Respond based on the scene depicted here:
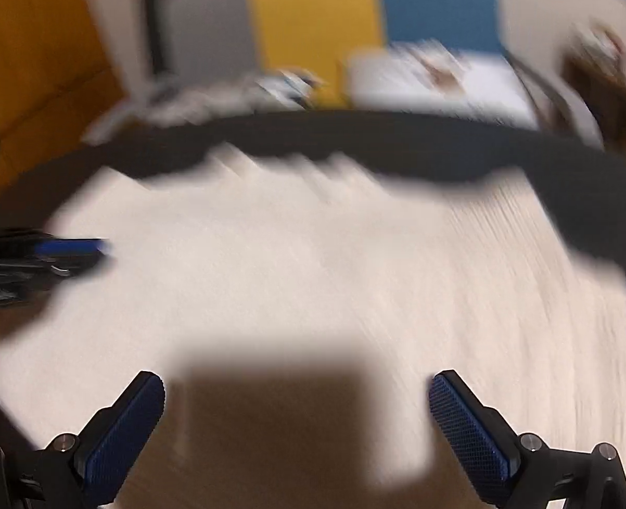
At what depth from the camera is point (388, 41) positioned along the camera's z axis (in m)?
0.777

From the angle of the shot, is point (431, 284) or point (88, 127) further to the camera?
point (88, 127)

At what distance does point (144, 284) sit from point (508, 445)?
0.234 metres

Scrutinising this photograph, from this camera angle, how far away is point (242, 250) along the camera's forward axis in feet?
0.718

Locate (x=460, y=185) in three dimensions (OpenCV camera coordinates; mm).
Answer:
(126, -61, 249)

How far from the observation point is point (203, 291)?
7.91 inches

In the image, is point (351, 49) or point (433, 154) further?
point (351, 49)

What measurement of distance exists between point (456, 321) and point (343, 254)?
0.267ft

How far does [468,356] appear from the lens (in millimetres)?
146

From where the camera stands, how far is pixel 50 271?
0.164m

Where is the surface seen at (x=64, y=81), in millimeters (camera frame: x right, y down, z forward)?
(-1062, -801, 929)

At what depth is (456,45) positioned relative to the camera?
28.58 inches

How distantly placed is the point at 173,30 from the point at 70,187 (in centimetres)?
83.9

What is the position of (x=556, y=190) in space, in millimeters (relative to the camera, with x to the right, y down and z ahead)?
(228, -66, 233)

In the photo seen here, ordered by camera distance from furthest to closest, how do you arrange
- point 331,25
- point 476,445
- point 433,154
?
point 331,25 > point 433,154 > point 476,445

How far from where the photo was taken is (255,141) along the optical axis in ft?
1.183

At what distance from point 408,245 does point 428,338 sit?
0.219 feet

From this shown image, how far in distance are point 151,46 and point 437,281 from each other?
54.32 inches

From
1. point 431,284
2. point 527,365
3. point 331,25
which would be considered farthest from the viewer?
point 331,25

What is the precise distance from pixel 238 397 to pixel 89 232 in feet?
0.810

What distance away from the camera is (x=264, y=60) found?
89.6 centimetres

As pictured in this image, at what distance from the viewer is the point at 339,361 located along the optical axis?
15.7 centimetres
